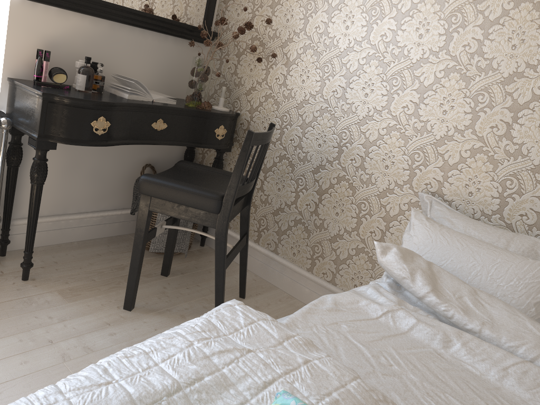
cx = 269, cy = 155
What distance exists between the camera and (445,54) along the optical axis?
190cm

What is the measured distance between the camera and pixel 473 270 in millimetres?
1497

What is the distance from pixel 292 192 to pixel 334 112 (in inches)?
18.6

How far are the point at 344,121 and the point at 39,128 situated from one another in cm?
132

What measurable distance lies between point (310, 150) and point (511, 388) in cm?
142

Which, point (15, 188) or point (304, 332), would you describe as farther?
point (15, 188)

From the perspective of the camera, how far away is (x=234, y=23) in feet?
8.78

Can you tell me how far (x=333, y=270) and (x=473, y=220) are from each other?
2.49ft

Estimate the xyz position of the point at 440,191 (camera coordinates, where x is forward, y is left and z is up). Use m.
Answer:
(1.91, -0.70, -0.15)

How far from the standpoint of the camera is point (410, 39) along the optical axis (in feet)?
6.54

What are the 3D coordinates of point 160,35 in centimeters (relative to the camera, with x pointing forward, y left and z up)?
(253, 60, 65)

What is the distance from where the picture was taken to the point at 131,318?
1890 mm

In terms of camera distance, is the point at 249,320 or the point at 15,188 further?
the point at 15,188

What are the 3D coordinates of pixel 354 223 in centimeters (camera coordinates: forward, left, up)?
(217, -39, -32)

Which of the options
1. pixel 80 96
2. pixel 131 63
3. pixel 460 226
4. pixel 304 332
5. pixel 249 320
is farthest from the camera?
pixel 131 63

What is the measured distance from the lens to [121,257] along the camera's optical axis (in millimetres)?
2408

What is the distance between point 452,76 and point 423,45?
0.19 meters

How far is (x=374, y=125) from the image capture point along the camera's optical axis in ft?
6.89

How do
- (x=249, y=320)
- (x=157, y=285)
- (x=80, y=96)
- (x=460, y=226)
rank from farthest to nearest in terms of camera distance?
1. (x=157, y=285)
2. (x=80, y=96)
3. (x=460, y=226)
4. (x=249, y=320)

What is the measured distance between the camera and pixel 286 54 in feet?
7.98

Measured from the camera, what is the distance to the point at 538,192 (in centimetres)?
168

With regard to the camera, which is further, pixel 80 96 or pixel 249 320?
pixel 80 96

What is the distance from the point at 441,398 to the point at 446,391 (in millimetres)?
36
